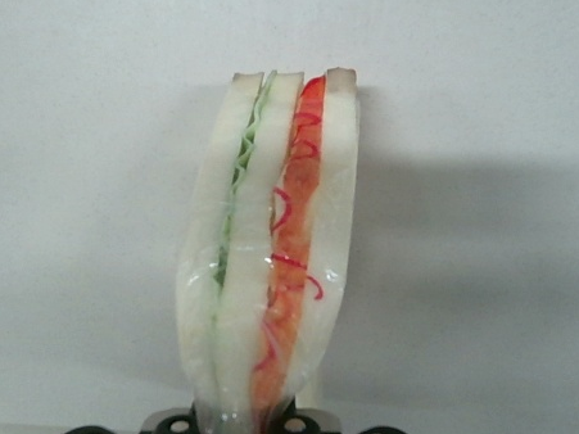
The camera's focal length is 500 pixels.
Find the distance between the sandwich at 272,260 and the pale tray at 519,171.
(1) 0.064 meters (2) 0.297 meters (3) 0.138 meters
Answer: (3) 0.138 meters
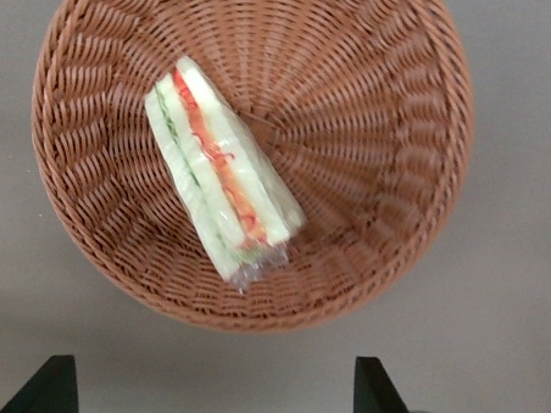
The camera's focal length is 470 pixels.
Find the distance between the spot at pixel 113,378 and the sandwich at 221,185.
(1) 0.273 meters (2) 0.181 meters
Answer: (1) 0.273 meters
